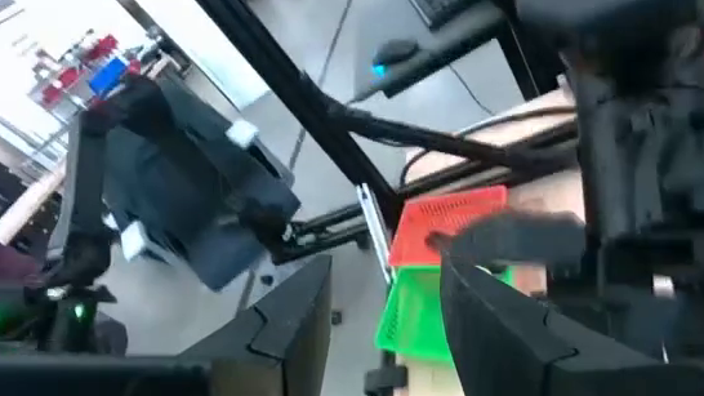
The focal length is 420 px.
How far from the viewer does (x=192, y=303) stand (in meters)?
2.611

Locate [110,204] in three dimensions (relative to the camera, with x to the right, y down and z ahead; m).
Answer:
(-1.006, 0.027, 1.720)

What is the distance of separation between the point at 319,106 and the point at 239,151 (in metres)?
1.246

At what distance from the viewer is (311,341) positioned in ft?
0.255

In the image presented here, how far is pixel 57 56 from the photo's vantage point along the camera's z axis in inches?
176.00

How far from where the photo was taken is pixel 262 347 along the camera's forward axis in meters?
0.060

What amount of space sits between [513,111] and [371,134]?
0.954 ft

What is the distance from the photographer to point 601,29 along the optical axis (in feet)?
0.501

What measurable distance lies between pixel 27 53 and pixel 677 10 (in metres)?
5.687

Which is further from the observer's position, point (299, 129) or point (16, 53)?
point (16, 53)

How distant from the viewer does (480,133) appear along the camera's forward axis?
2.361ft

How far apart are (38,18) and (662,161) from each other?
568.1cm

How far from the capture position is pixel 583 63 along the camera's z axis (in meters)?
0.182

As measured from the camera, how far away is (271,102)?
4372 mm

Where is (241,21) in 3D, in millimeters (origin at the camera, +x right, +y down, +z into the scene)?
(-129, -206, 487)

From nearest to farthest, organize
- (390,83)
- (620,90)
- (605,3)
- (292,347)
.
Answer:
(292,347) < (605,3) < (620,90) < (390,83)

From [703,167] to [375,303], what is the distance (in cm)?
164.6

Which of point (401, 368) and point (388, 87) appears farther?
point (388, 87)

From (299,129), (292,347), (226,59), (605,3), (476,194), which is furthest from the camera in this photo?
(226,59)

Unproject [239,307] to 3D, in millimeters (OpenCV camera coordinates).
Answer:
(-625, 607, 2305)

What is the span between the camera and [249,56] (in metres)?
0.510

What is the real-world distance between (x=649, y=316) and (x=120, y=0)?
5.615 metres

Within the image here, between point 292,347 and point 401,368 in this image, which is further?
point 401,368
